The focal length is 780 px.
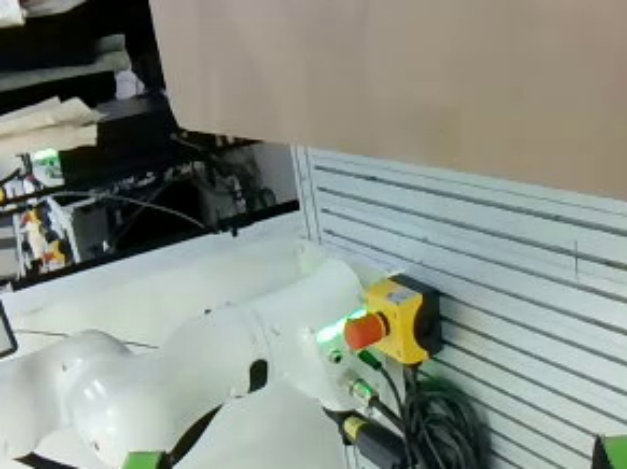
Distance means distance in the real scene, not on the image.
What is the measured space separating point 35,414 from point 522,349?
537mm

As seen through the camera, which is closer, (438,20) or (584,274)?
(438,20)

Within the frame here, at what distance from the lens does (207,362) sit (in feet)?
2.994

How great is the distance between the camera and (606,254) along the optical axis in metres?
0.624

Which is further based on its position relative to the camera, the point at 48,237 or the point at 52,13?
the point at 48,237

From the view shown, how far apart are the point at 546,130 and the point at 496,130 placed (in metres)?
0.046

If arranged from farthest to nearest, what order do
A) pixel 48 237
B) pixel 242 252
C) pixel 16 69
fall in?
pixel 48 237 > pixel 16 69 > pixel 242 252

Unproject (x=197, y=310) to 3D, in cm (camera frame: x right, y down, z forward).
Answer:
(-19.3, 12.5, 127.3)

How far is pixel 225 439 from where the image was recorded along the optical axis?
4.733ft

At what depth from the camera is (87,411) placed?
830 millimetres

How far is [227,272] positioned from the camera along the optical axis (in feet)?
4.241

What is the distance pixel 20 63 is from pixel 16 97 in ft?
0.382

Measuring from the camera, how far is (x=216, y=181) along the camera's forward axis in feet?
12.135

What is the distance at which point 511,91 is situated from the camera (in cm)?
48.1

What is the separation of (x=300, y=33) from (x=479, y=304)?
1.103 feet

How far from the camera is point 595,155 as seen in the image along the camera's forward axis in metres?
0.432

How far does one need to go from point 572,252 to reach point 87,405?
0.538 metres

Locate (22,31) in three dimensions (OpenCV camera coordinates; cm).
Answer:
(-78.5, -54.2, 195.2)

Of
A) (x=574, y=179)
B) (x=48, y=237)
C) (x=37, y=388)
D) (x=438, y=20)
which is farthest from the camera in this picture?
(x=48, y=237)

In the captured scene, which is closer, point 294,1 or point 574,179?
point 574,179

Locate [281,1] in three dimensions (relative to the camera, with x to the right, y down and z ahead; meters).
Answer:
(-0.032, -0.219, 0.709)

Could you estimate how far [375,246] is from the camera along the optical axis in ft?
3.141

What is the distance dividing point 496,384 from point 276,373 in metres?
0.281
